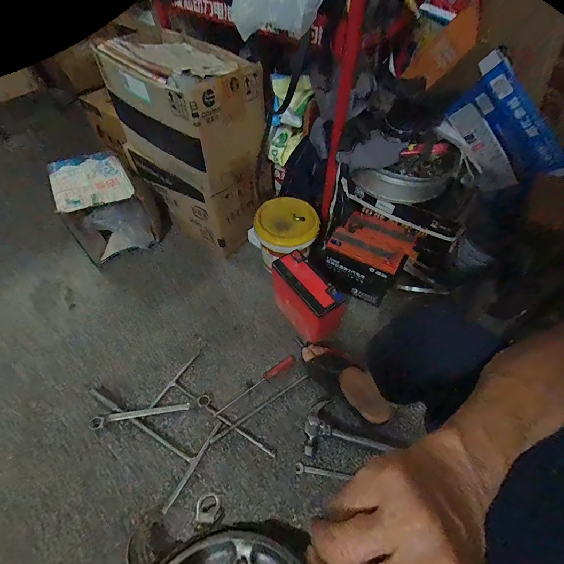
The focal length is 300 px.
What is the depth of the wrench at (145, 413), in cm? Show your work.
Opposite edges: (89, 425), (189, 404)
Physical size across the line of sight: about 22.7 cm
Size in pixels = sqrt((189 - 89)^2 + (425 - 404)^2) = 102 px
Distance = focal length * physical size / size in pixels = 300 * 22.7 / 102 = 66.8 cm
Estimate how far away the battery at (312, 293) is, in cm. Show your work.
Opposite edges: (271, 266), (336, 331)
Physical size across the line of sight: about 23.4 cm
Size in pixels = sqrt((336 - 271)^2 + (331 - 266)^2) = 92 px
Distance = focal length * physical size / size in pixels = 300 * 23.4 / 92 = 76.3 cm
